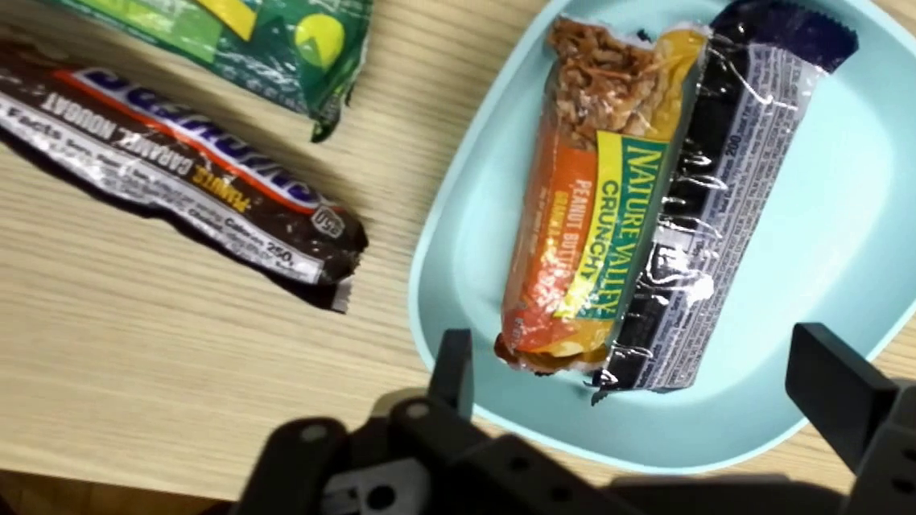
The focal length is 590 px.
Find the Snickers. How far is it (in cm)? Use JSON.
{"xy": [178, 177], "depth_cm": 18.3}
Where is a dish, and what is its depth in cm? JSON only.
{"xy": [869, 185], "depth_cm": 23.3}
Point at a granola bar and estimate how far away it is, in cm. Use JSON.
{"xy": [600, 217], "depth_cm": 19.3}
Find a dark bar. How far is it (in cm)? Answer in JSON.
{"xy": [716, 210], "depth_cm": 20.0}
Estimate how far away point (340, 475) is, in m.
0.099
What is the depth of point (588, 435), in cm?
25.0
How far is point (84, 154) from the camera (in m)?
0.171
